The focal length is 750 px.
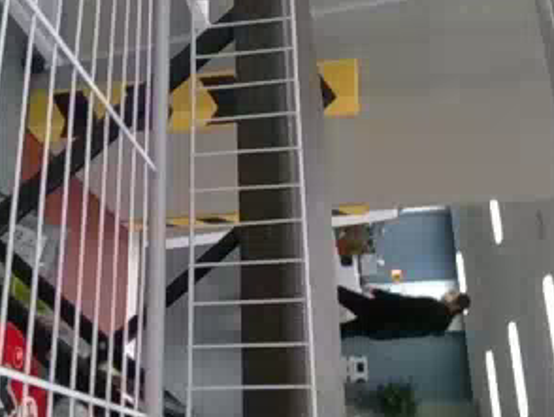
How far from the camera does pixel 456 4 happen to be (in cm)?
171.4

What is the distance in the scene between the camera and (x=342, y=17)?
1.75 metres

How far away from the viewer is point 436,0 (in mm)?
1727

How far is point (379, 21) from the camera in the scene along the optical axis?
1.73m

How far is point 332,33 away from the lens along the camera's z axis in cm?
173.9
